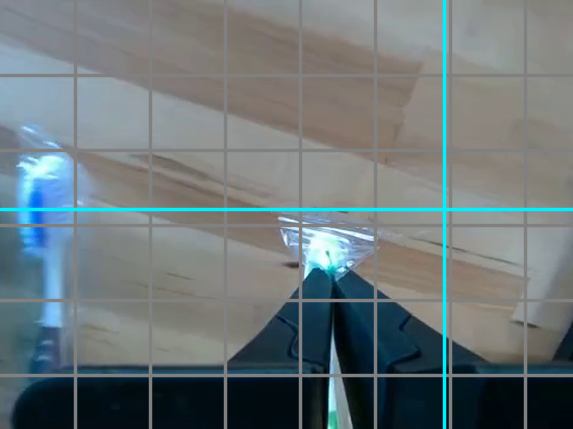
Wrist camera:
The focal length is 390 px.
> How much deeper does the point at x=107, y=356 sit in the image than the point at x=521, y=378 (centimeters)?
Approximately 12.6 cm
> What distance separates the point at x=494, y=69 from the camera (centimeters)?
Approximately 13.8 cm
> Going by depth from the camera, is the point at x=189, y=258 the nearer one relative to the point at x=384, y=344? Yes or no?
No
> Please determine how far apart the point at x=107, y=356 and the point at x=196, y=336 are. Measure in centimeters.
Approximately 3.7 cm
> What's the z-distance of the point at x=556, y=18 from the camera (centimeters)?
Approximately 13.5 cm
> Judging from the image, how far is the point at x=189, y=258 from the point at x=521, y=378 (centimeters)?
Approximately 13.2 cm
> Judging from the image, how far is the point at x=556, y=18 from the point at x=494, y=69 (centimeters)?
Approximately 2.7 cm
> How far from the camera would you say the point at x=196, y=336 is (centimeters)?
Approximately 16.0 cm
